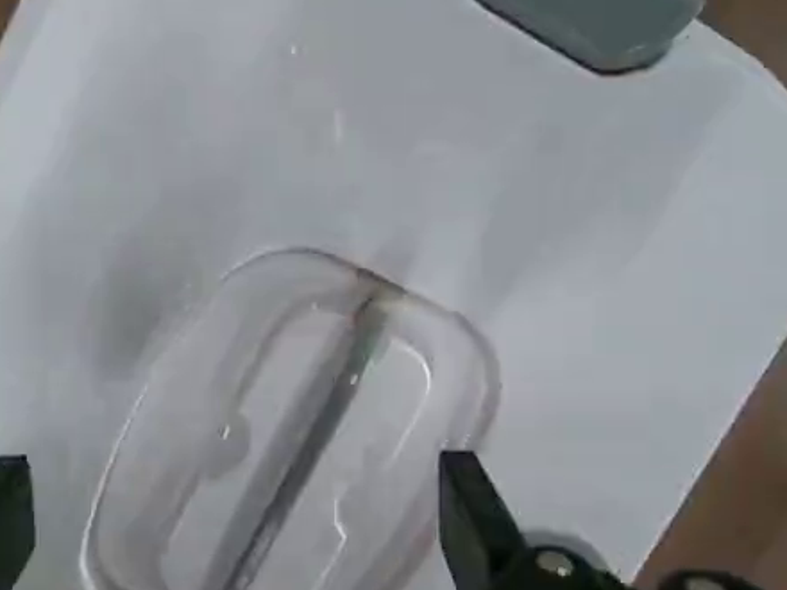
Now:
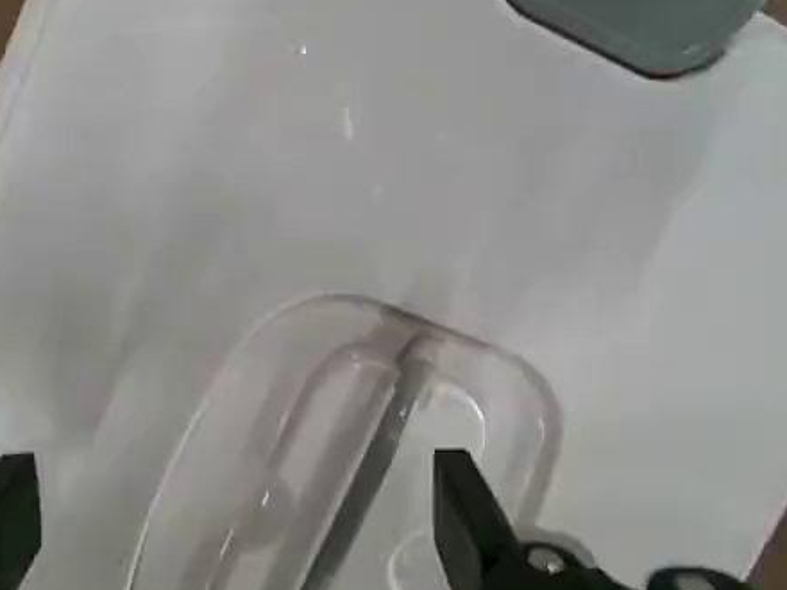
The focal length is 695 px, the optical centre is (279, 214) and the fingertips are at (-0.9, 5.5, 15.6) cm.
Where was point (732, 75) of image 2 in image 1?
[671, 77]
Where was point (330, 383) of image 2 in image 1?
[291, 329]
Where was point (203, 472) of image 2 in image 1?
[169, 406]
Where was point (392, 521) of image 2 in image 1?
[341, 463]
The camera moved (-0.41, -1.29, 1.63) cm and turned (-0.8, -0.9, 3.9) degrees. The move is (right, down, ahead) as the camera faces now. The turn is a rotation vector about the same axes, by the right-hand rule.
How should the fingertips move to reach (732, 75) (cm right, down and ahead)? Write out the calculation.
In image 1: (671, 77)
Lens distortion: small
With the camera's turn undone = (671, 77) rotated by (0.8, 0.9, -3.9) degrees = (676, 39)
Parallax in x = 676 - 732 = -56 px
Pixels from centre = 676 - 279 = 397 px
Depth = (focal length * move right - pixels from centre * move ahead) / parallax = (695 * (-0.41) - 397 * 1.63) / (-56) = (-284.95 - 647.11) / (-56) = -932.06 / (-56) = 16.6 cm
Right of the camera = (x - centre x) * depth / focal length = (732 - 279) * 16.6 / 695 = 10.8 cm
Down from the camera = (y - centre y) * depth / focal length = (75 - 214) * 16.6 / 695 = -3.3 cm
Offset = (right, down, depth) - fingertips = (10.8, -3.3, 16.6) - (-0.9, 5.5, 15.6) = (11.7, -8.8, 1.0) cm
Between the fingers? no
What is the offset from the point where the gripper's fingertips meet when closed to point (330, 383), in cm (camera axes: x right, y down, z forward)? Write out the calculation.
In image 1: (291, 329)
Lens distortion: small
With the camera's turn undone = (291, 329) rotated by (0.8, 0.9, -3.9) degrees = (309, 318)
Parallax in y = 318 - 383 = -65 px
Pixels from centre = 318 - 214 = 104 px
Depth = (focal length * move down - pixels from centre * move ahead) / parallax = (695 * (-1.29) - 104 * 1.63) / (-65) = (-896.55 - 169.52) / (-65) = -1066.07 / (-65) = 16.4 cm
Right of the camera = (x - centre x) * depth / focal length = (330 - 279) * 16.4 / 695 = 1.2 cm
Down from the camera = (y - centre y) * depth / focal length = (383 - 214) * 16.4 / 695 = 4.0 cm
Offset = (right, down, depth) - fingertips = (1.2, 4.0, 16.4) - (-0.9, 5.5, 15.6) = (2.1, -1.5, 0.8) cm
Between the fingers? maybe
